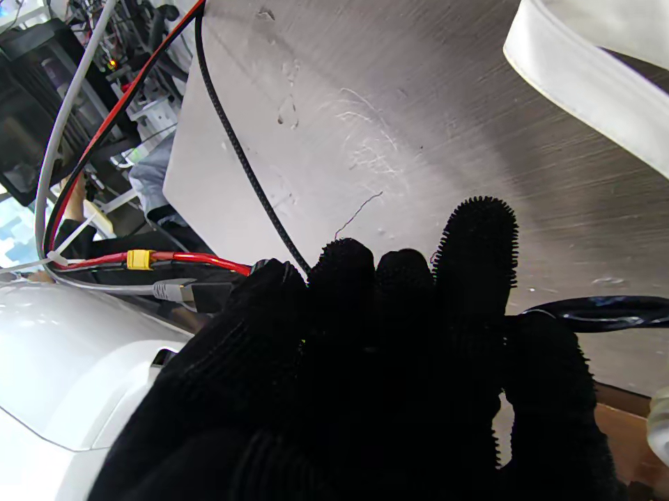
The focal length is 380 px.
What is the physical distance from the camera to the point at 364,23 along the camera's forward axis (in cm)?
20.9

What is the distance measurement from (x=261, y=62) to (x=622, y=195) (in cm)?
24.9

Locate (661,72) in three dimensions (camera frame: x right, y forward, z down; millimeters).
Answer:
(114, 135, -62)

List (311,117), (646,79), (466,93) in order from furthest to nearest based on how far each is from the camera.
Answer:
(311,117) > (466,93) > (646,79)

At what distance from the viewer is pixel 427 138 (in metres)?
0.232

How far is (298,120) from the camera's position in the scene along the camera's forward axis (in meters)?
0.309

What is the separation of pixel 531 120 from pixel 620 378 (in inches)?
7.34

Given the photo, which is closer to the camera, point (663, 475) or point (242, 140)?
point (663, 475)

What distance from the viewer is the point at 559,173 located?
0.187 metres

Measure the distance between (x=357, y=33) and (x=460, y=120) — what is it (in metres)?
0.076

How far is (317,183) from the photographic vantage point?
354mm

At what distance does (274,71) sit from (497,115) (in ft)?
0.563

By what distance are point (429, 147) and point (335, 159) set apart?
9.4 centimetres

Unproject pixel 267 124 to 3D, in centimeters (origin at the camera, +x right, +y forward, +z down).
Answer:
(-6.0, 34.6, -11.2)

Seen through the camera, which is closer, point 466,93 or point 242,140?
point 466,93

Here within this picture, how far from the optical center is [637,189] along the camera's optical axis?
16.6 centimetres

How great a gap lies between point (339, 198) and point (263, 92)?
0.107 m

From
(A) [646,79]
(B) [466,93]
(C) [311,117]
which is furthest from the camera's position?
(C) [311,117]

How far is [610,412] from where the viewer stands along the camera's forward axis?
259 mm

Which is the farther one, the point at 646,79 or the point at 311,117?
the point at 311,117

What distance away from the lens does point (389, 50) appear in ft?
0.687

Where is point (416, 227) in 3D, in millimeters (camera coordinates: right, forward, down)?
(63, 294, -18)

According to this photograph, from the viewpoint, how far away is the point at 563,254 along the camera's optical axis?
216mm
